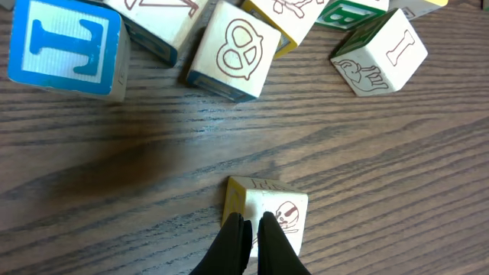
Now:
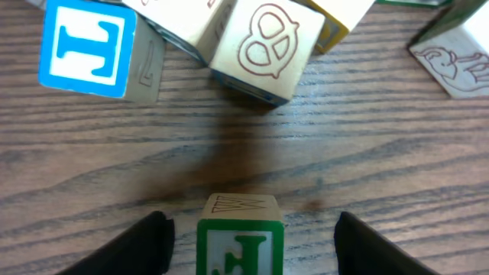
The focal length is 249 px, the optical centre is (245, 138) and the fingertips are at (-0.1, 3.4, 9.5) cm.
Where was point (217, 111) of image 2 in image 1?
[184, 108]
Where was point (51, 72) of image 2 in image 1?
[24, 68]
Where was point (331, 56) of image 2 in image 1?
[277, 62]
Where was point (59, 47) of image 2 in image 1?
[32, 43]
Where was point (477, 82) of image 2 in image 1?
[372, 85]
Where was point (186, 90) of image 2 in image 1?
[153, 88]
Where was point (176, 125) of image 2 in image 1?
[145, 122]
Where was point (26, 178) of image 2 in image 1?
out of view
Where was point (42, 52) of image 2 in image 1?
[11, 45]
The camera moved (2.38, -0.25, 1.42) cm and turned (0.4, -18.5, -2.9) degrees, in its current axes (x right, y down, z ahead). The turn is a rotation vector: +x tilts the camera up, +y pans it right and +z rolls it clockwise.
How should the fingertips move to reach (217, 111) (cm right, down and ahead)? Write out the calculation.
In image 1: (184, 108)
Lens distortion: small
Corrected for the turn = (184, 108) rotated by (-0.4, 18.5, 2.9) degrees = (267, 110)
Disparity in x = 267 - 217 = 50 px
Pixels from centre = 267 - 245 = 22 px
Depth = (focal length * move right - pixels from centre * move ahead) / disparity = (249 * 2.38 - 22 * 1.42) / 50 = (592.62 - 31.24) / 50 = 561.38 / 50 = 11.2 cm
Right of the camera = (x - centre x) * depth / focal length = (217 - 245) * 11.2 / 249 = -1.3 cm
Down from the camera = (y - centre y) * depth / focal length = (111 - 138) * 11.2 / 249 = -1.2 cm
From the fingertips = (right, down, depth) - fingertips = (-1.3, -1.2, 11.2) - (-0.1, 3.4, 9.5) = (-1.2, -4.6, 1.7) cm
Between the fingers? no
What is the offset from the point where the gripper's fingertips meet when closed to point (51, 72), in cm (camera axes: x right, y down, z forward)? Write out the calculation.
In image 1: (24, 68)
Lens distortion: small
Corrected for the turn = (24, 68) rotated by (-0.4, 18.5, 2.9) degrees = (142, 75)
Disparity in x = 142 - 51 = 91 px
Pixels from centre = 142 - 245 = -103 px
Depth = (focal length * move right - pixels from centre * move ahead) / disparity = (249 * 2.38 - (-103) * 1.42) / 91 = (592.62 - (-146.26)) / 91 = 738.88 / 91 = 8.1 cm
Right of the camera = (x - centre x) * depth / focal length = (51 - 245) * 8.1 / 249 = -6.3 cm
Down from the camera = (y - centre y) * depth / focal length = (72 - 138) * 8.1 / 249 = -2.1 cm
From the fingertips = (right, down, depth) - fingertips = (-6.3, -2.1, 8.1) - (-0.1, 3.4, 9.5) = (-6.2, -5.5, -1.4) cm
Between the fingers? no
